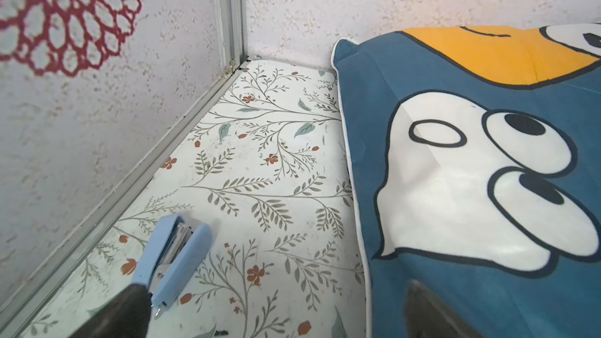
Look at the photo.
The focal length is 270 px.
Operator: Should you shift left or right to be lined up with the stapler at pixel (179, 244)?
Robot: Left.
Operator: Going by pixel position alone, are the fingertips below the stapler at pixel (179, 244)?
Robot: Yes.
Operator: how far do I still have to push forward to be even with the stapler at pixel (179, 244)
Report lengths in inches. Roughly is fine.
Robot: 3 inches.
